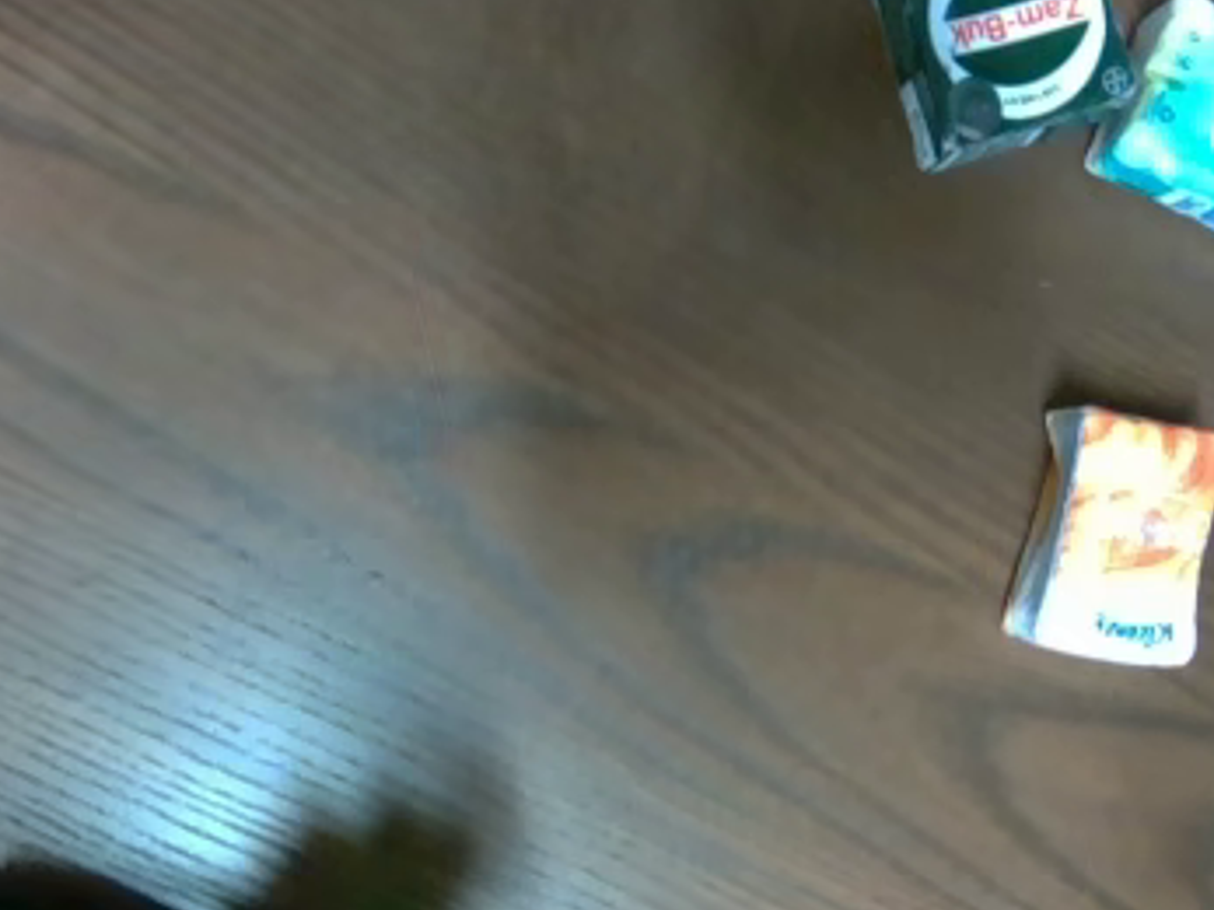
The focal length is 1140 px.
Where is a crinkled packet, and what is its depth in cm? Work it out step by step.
Position in the image: (1138, 474)
Endpoints: (1095, 659), (1142, 422)
Size in pixels = sqrt((1142 - 1095)^2 + (659 - 422)^2) = 242 px
Actual size: about 7.2 cm
Depth = focal length * actual size / size in pixels = 1140 * 7.2 / 242 = 33.9 cm
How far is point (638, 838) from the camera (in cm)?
35.3
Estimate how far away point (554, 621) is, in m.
0.344
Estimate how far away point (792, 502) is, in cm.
35.3
